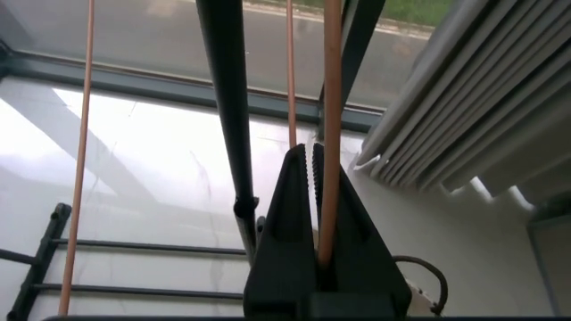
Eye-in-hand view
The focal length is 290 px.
Distance of the spot at pixel (377, 135) from the lens? 1009 mm
How far away from the viewer does the spot at pixel (466, 61) sit? 684 mm
Measure the spot at pixel (377, 135) to the spot at pixel (466, 61), straight line. 374 mm
